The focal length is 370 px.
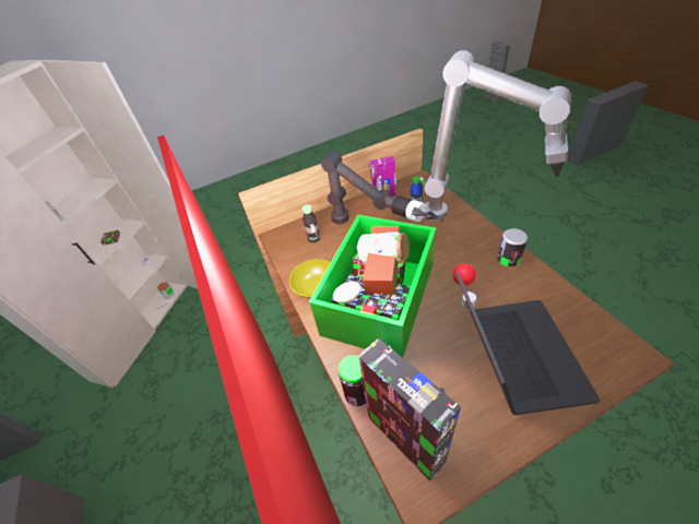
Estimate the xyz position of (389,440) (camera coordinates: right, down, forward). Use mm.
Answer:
(97, 433, 895)

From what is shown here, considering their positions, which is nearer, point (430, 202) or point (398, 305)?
point (398, 305)

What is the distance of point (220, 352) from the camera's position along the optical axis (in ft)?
1.839

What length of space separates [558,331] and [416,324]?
0.392m

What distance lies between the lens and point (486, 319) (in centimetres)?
108.7

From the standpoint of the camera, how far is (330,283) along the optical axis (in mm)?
1089

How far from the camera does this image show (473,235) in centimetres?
135.4

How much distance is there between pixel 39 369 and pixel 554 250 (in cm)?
316.3

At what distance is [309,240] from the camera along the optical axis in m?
1.415

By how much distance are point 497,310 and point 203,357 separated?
1.629 metres

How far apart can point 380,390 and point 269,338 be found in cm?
148.4

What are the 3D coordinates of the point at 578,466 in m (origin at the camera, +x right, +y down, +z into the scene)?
(0.937, 0.839, 1.512)

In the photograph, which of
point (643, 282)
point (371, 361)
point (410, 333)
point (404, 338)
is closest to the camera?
point (371, 361)

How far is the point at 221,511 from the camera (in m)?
1.536

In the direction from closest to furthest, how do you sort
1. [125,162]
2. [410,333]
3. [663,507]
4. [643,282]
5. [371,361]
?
[371,361] → [410,333] → [663,507] → [125,162] → [643,282]

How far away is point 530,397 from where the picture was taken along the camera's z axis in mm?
918

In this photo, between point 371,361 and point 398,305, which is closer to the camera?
point 371,361

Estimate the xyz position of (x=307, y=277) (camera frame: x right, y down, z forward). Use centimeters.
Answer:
(-14.7, 5.5, 128.6)

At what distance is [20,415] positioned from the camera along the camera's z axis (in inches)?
76.23

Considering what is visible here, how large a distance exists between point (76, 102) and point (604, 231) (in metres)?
2.974

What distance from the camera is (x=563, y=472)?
4.935ft

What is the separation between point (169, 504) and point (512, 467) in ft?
4.828
